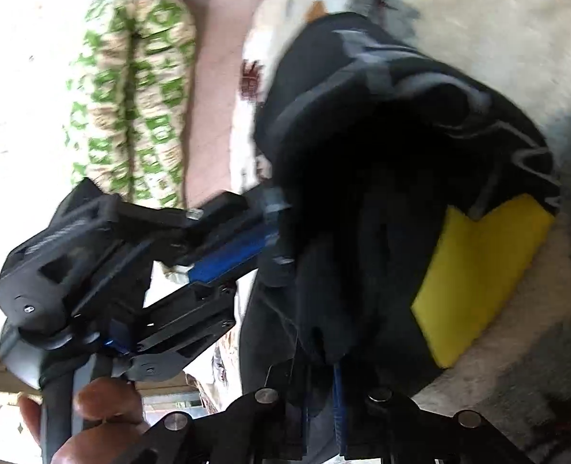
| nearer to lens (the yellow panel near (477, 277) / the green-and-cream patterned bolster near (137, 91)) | The yellow panel |
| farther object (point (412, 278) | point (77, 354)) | Point (77, 354) |
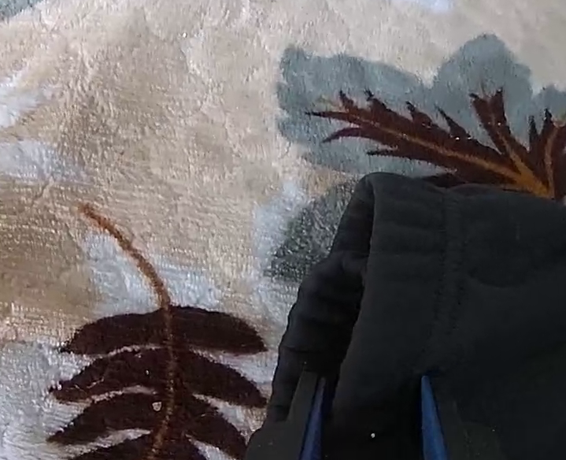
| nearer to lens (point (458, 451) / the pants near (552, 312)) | Point (458, 451) |
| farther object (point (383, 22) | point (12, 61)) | Point (383, 22) |
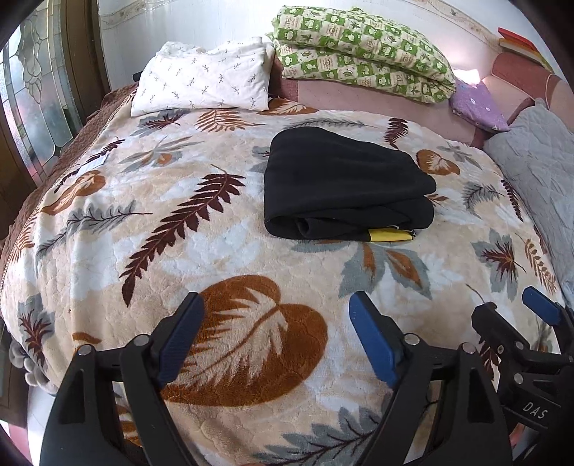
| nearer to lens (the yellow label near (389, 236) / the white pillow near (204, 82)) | The yellow label |
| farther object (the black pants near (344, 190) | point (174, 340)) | The black pants near (344, 190) |
